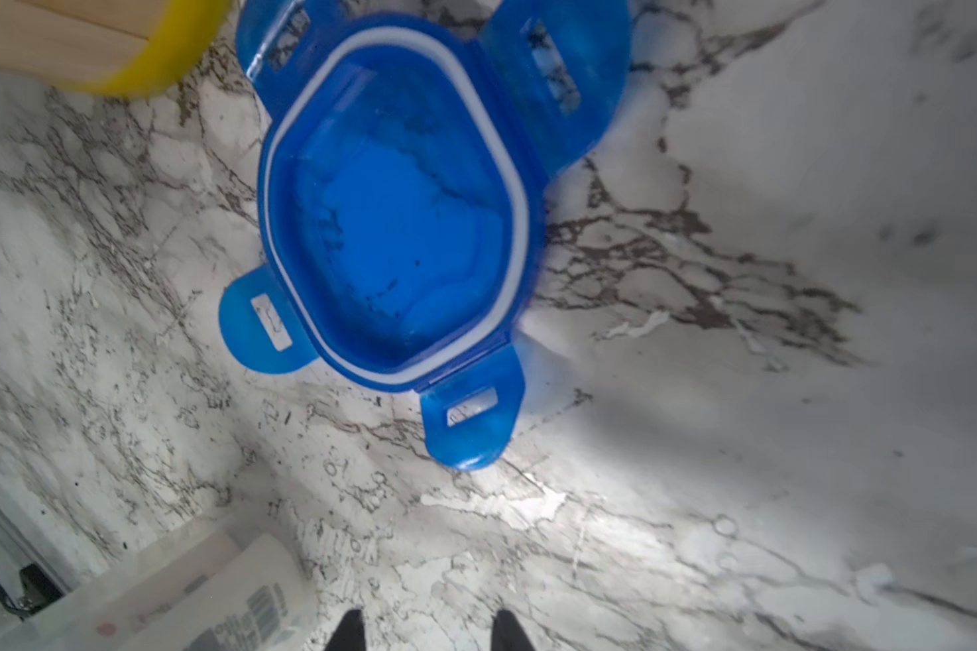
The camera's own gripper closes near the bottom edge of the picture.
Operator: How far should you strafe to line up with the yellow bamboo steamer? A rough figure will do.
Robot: 9 cm left
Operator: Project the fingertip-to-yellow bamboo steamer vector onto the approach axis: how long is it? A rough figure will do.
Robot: 9 cm
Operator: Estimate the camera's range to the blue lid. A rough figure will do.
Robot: 11 cm
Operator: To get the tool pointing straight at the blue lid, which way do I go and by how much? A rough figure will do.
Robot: 0 cm left, then 9 cm up
